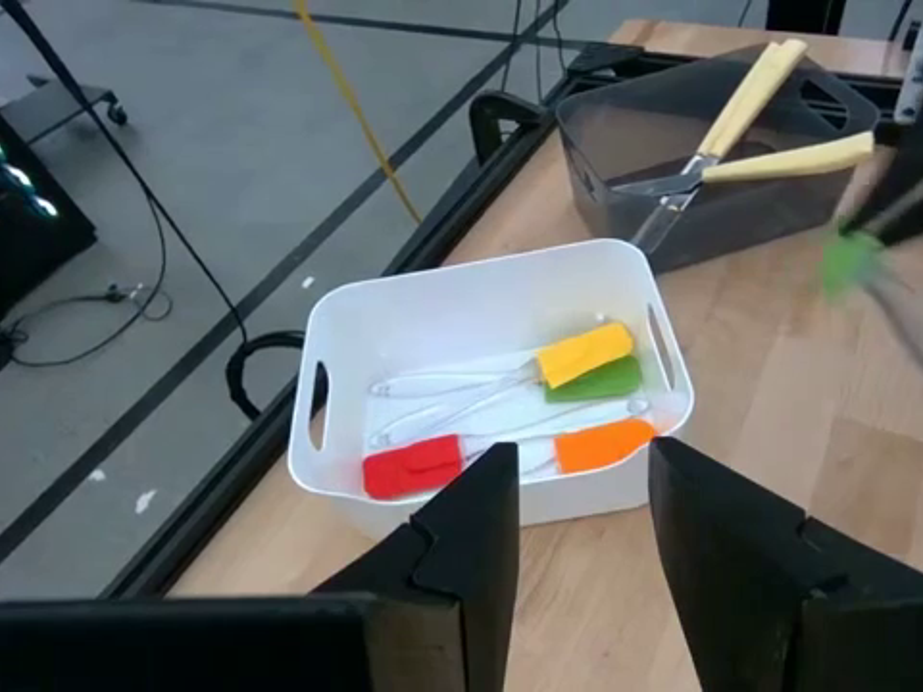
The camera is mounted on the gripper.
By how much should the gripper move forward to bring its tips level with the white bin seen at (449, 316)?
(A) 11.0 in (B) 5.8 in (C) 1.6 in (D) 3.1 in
(A)
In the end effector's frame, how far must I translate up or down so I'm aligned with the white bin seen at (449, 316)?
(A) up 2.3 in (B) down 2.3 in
(B)
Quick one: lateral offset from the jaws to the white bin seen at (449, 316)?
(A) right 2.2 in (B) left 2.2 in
(B)
